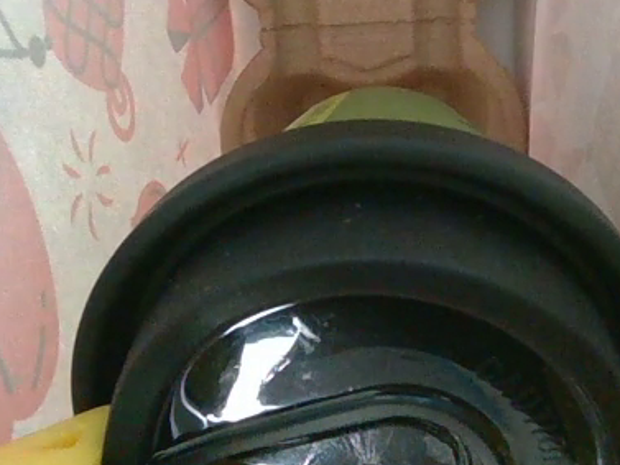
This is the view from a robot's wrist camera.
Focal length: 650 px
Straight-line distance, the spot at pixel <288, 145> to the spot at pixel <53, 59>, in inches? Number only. 2.6
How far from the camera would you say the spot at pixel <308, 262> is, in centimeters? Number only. 6.9
